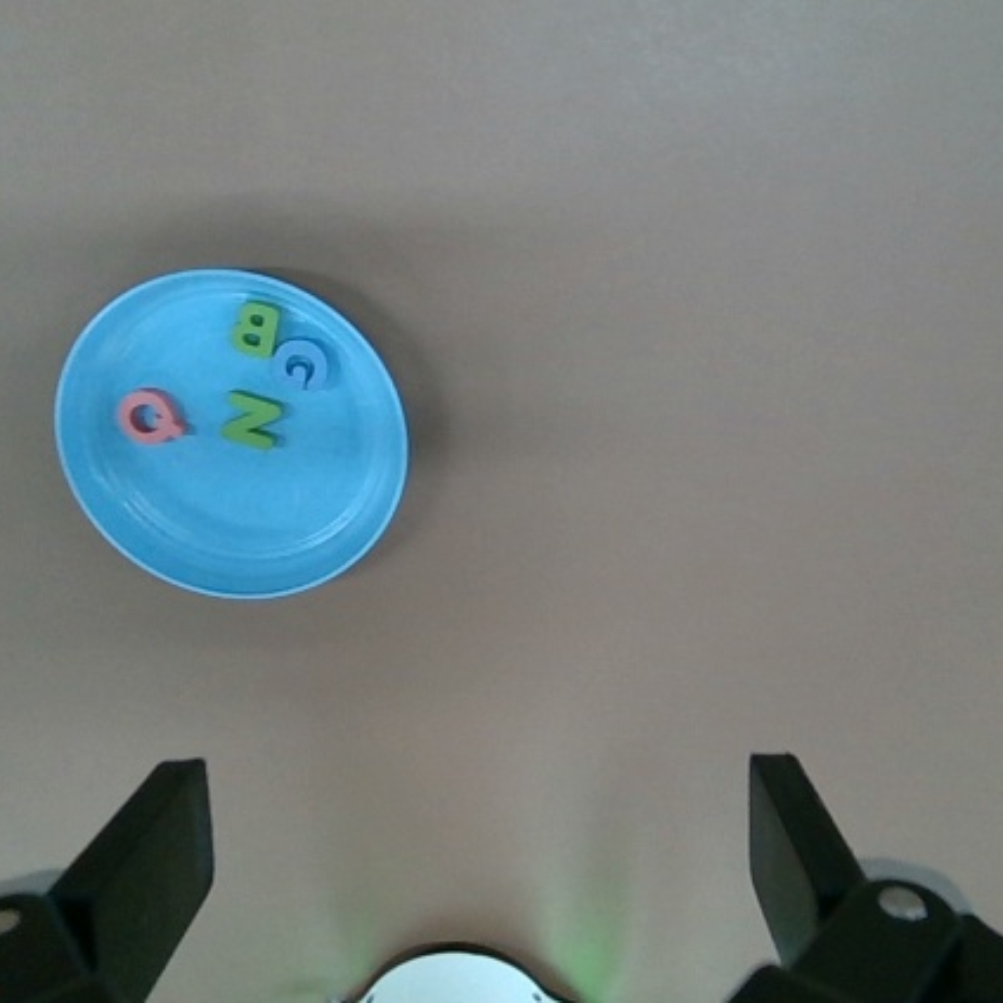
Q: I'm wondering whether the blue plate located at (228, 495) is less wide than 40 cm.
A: Yes.
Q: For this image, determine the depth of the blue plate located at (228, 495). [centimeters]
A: 55.0 cm.
